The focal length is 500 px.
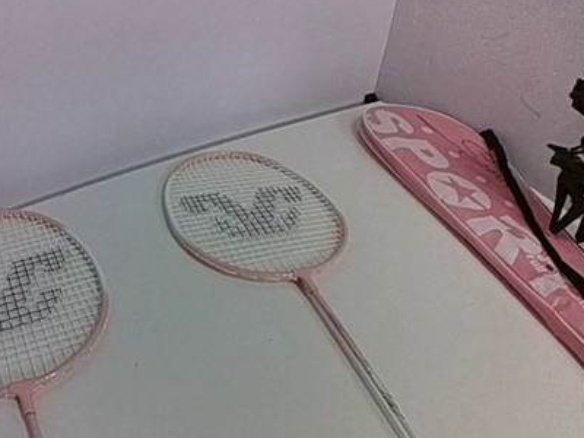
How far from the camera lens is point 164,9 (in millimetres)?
541

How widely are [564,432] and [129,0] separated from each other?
2.052 ft

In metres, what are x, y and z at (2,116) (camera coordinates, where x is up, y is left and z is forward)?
(0.114, 0.301, 0.455)

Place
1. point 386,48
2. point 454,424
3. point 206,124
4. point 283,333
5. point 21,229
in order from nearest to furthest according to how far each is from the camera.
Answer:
point 454,424 < point 283,333 < point 21,229 < point 206,124 < point 386,48

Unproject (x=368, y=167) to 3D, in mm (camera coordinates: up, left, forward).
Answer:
(74, -110, 704)

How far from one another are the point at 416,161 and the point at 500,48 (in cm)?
28.7

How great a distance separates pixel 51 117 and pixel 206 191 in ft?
0.655

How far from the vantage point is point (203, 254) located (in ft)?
1.584

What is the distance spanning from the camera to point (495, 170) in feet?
2.495

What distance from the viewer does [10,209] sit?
0.479 meters

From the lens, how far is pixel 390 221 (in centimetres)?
60.4

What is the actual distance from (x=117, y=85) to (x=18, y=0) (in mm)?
167

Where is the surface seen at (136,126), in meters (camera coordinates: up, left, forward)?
(0.120, 0.194, 0.602)

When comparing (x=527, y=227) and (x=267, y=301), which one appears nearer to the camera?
(x=267, y=301)

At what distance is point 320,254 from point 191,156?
0.737 ft

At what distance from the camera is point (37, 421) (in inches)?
11.99

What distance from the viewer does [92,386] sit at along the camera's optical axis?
1.123 ft

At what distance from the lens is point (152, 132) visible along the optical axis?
0.626m

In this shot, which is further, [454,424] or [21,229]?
[21,229]

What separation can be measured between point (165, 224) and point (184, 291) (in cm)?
10.3

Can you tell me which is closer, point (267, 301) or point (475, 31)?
point (267, 301)

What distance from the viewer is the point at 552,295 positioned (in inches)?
20.46

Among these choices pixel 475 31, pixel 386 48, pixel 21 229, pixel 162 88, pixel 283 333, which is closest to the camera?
pixel 283 333
